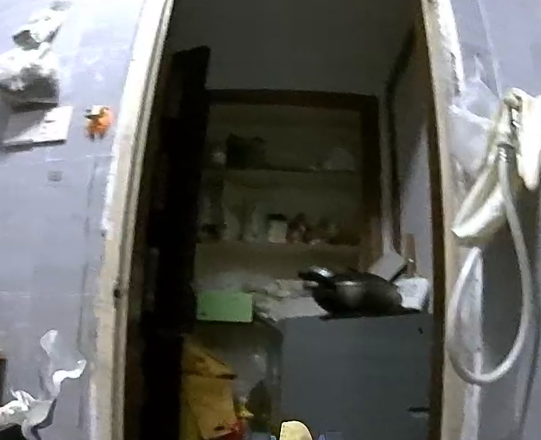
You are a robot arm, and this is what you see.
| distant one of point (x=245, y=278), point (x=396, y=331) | point (x=245, y=278) |
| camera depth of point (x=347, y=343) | 1.2m |
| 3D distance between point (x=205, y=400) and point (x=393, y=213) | 1.2m |
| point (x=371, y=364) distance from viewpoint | 1.2m |
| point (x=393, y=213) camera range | 2.0m |
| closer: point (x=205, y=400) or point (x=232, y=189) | point (x=205, y=400) |
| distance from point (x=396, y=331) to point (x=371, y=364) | 0.1m |
